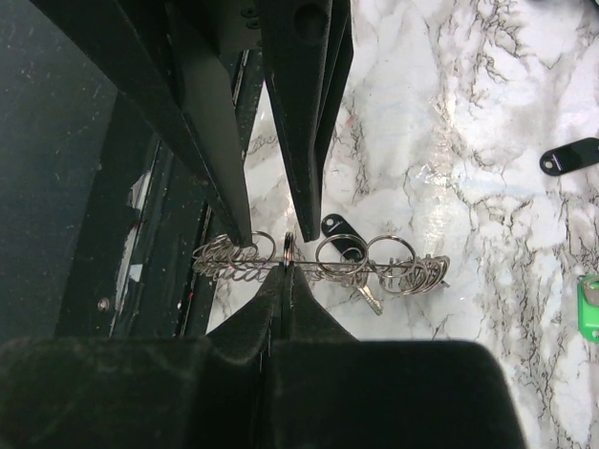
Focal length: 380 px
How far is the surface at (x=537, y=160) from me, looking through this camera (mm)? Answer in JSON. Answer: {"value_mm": 302}
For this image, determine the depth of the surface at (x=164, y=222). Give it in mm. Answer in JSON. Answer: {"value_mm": 358}
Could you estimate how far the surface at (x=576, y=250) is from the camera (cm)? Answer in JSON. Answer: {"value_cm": 28.4}
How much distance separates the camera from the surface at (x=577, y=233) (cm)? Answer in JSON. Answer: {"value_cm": 28.6}
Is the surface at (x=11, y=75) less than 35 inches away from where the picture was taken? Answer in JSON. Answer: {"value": true}
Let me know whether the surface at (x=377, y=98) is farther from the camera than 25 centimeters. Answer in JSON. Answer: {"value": true}
